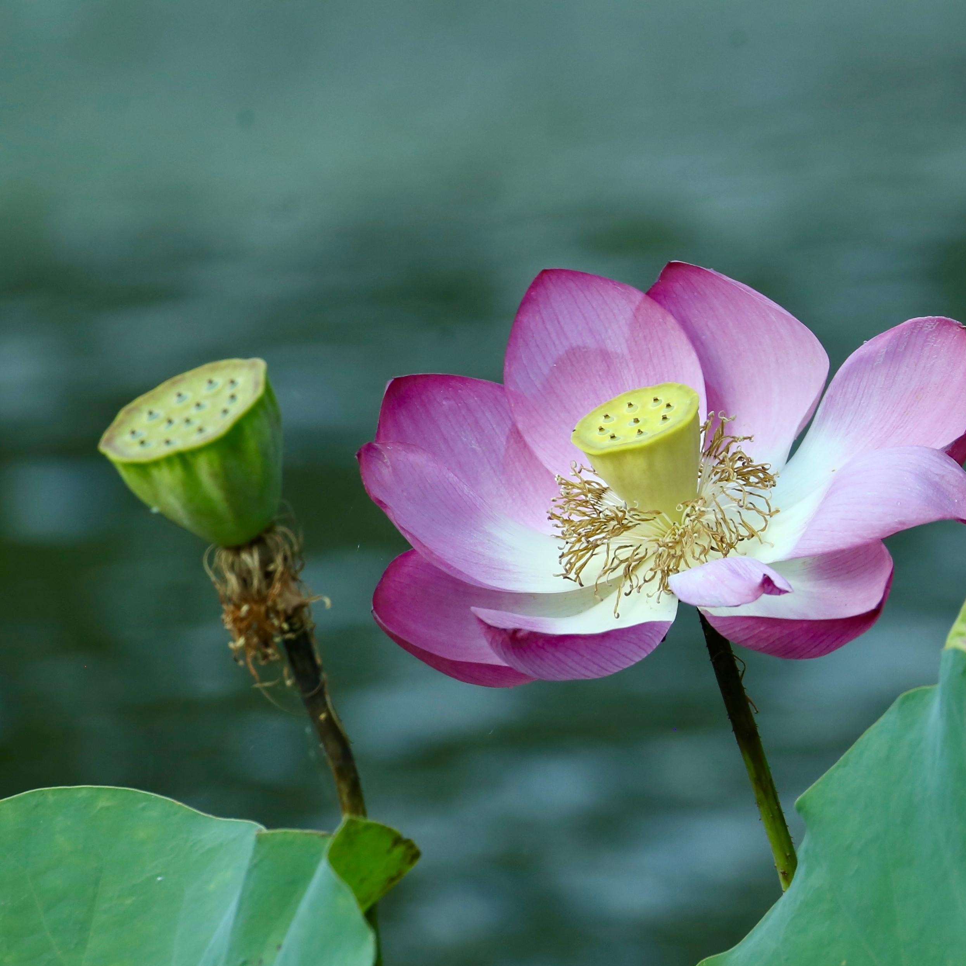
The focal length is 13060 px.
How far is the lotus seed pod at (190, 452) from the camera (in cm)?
429.2
